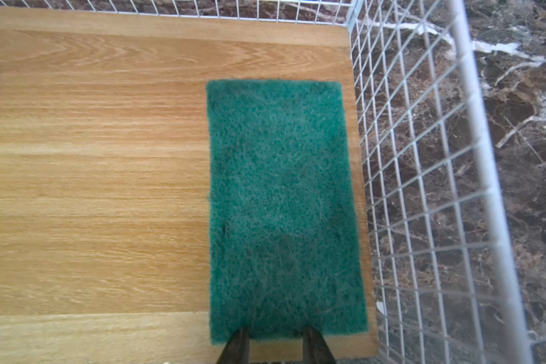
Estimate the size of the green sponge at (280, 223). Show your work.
True size ≈ 11.6 cm
Opposite edges: (270, 80), (289, 337)
Size in the image = √((289 − 270)² + (337 − 80)²) = 258 px
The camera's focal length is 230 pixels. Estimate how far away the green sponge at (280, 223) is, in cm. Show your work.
Distance = focal length × true size / size in the image = 230 × 11.6 / 258 = 10.3 cm
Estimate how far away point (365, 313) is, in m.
0.100
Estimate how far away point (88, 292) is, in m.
0.112
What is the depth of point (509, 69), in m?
0.176
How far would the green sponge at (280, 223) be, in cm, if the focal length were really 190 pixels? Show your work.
Distance = focal length × true size / size in the image = 190 × 11.6 / 258 = 8.5 cm
